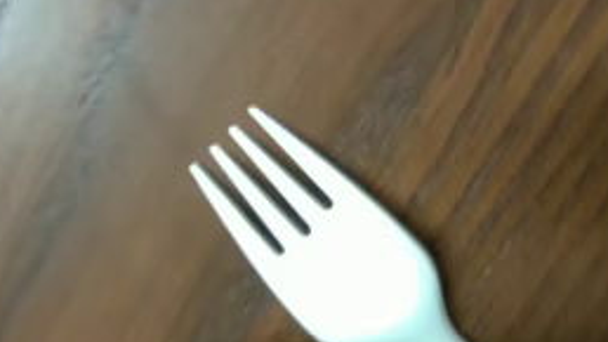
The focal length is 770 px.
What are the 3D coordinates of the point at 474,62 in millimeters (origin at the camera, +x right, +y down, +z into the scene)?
(32, -20, 147)

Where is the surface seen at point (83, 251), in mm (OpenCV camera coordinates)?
(-43, 16, 150)

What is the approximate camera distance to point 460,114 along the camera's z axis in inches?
5.84

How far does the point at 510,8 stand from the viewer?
0.15m

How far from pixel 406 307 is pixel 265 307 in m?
0.03

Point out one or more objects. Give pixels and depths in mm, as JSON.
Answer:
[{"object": "white fork", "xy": [364, 291], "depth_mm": 144}]

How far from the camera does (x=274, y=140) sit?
0.15 metres

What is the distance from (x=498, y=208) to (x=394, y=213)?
21mm

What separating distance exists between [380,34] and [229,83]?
3.0cm

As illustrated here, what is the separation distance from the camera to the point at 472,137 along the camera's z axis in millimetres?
149

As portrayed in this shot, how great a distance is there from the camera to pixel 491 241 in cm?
15.2

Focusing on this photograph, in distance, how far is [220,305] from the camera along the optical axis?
15.2cm

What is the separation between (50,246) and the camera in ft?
0.49

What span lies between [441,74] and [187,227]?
0.06 metres

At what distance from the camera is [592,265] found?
15.4cm
